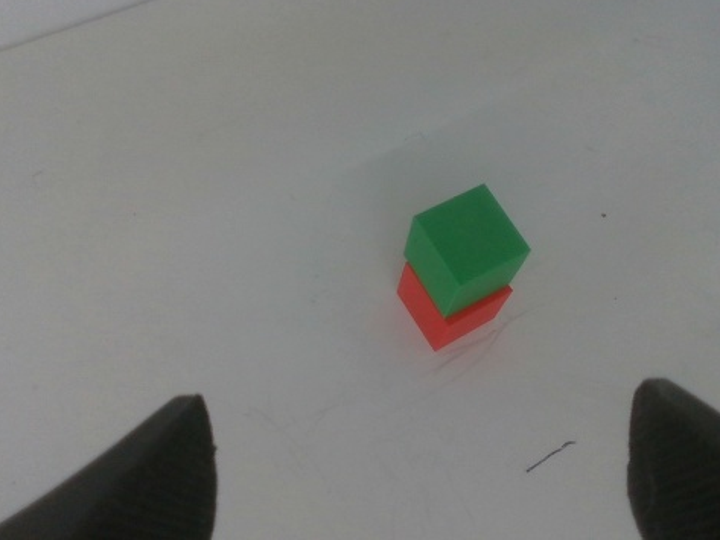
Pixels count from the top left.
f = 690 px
The physical width of the green cube comes out to 6.5 centimeters.
